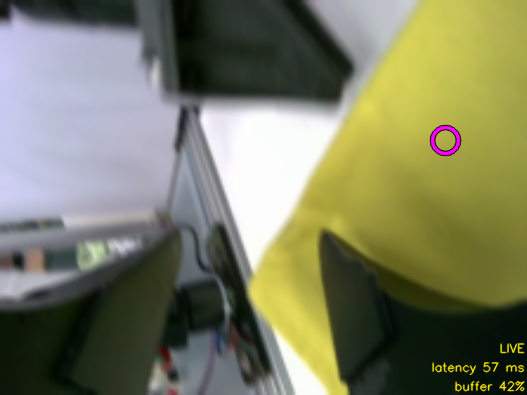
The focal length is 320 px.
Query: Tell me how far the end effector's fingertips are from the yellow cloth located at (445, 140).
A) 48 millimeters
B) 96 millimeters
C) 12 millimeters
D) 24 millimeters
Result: B
